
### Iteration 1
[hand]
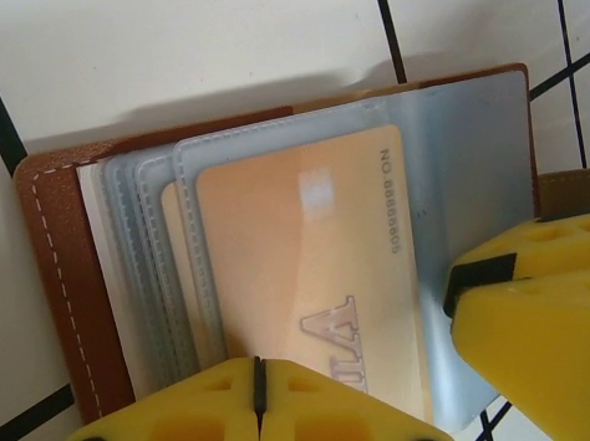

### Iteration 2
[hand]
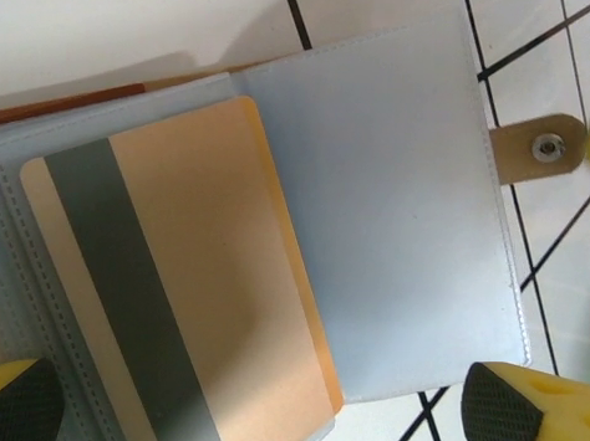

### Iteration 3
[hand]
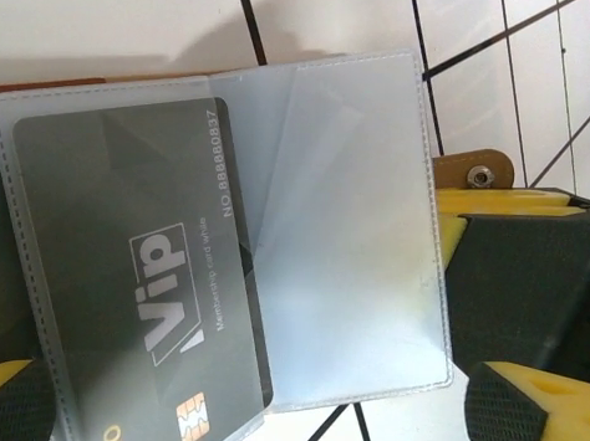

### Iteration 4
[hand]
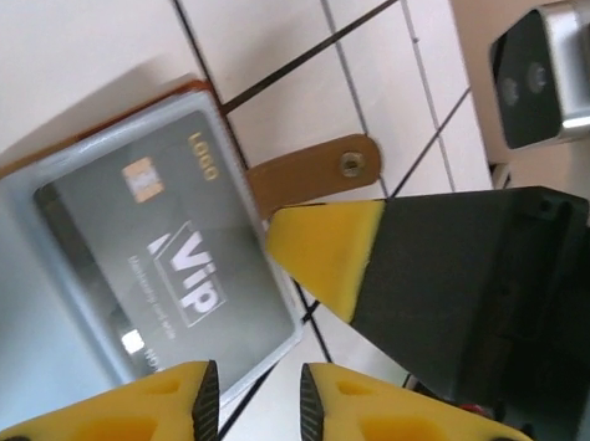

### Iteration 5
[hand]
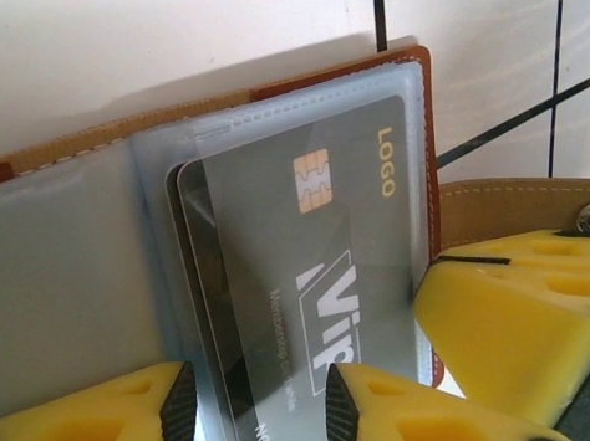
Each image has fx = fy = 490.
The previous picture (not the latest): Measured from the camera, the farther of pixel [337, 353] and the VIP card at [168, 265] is pixel [337, 353].
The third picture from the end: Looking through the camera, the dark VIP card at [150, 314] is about 10.7 cm away.
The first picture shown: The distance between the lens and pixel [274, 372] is 8.5 cm.
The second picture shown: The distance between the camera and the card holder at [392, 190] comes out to 12.7 cm.
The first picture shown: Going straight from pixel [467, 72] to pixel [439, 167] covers 4.3 cm.
